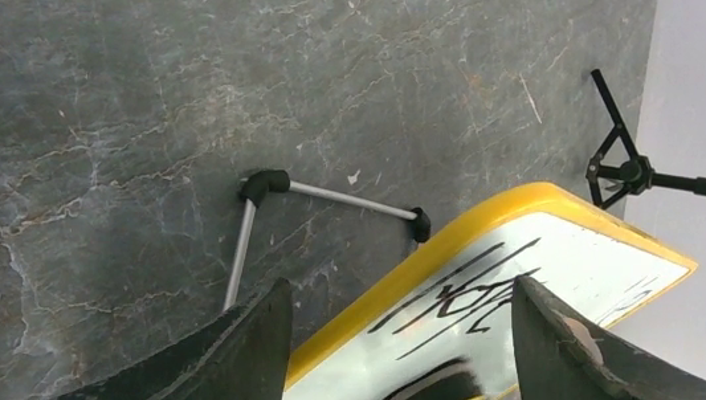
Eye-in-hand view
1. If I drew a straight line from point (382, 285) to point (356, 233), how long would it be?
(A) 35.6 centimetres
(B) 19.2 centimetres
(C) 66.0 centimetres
(B)
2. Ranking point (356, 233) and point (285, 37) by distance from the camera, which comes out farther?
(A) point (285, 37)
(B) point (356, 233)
(B)
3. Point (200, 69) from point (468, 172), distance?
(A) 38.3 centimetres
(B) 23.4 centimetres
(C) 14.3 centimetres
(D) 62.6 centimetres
(B)
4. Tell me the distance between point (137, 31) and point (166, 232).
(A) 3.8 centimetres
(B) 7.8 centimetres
(B)
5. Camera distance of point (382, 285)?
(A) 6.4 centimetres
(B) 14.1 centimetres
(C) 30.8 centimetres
(B)
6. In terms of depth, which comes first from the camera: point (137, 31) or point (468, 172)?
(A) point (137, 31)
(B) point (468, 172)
(A)
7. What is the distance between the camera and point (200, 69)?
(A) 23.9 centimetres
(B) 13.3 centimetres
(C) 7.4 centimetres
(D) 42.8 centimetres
(A)
